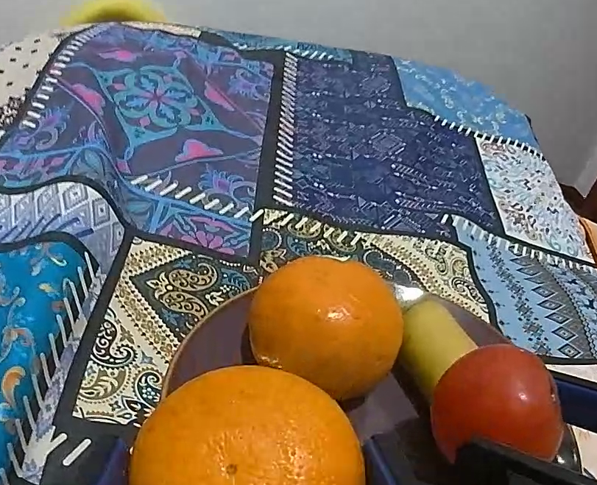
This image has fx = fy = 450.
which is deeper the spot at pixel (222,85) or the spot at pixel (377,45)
The spot at pixel (377,45).
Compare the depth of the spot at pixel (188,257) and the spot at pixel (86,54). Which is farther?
The spot at pixel (86,54).
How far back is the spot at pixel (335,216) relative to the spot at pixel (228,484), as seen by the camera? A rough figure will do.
About 240mm.
